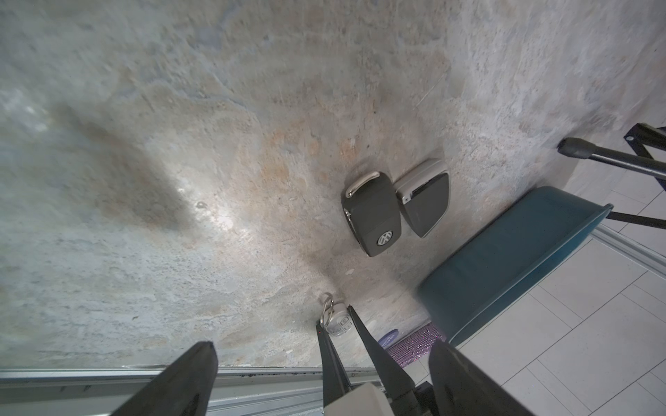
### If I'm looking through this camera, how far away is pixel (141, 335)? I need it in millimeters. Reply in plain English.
The estimated depth of pixel (141, 335) from the camera is 130 millimeters.

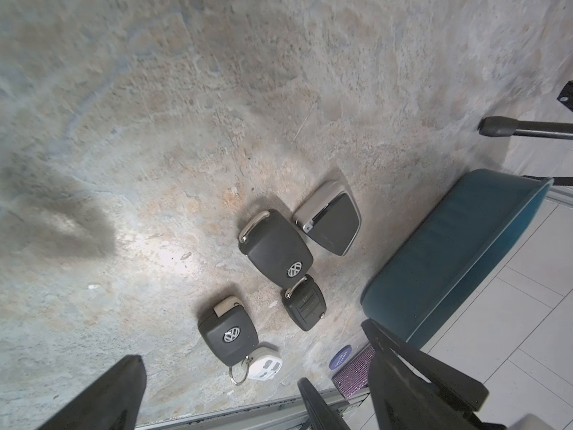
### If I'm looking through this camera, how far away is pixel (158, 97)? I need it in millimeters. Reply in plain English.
The estimated depth of pixel (158, 97) from the camera is 88 millimeters.

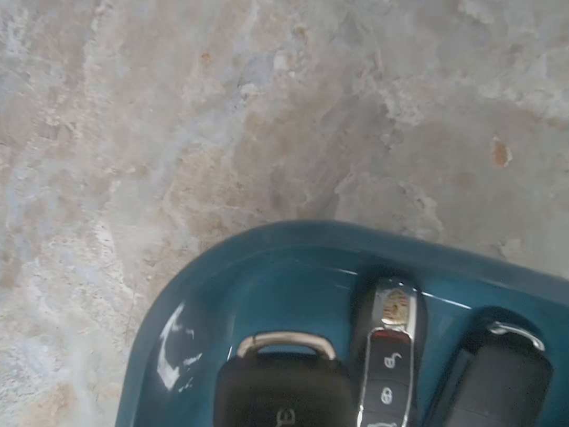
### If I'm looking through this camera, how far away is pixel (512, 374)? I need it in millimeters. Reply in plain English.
The estimated depth of pixel (512, 374) from the camera is 129 millimeters.

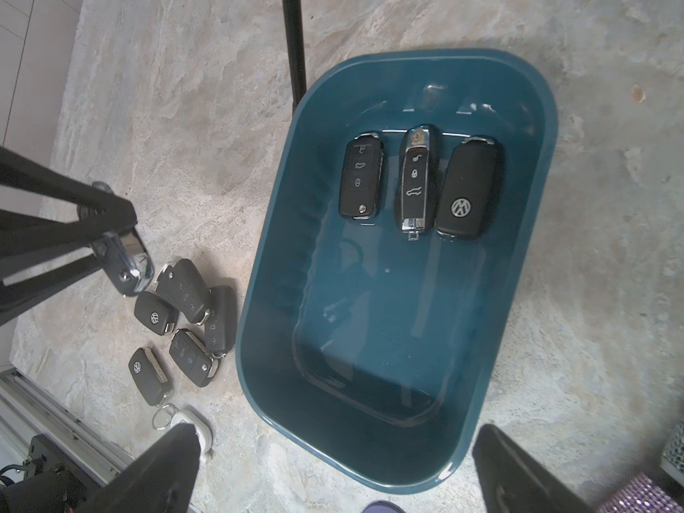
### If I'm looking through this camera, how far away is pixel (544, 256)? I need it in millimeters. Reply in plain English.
The estimated depth of pixel (544, 256) from the camera is 203 millimeters.

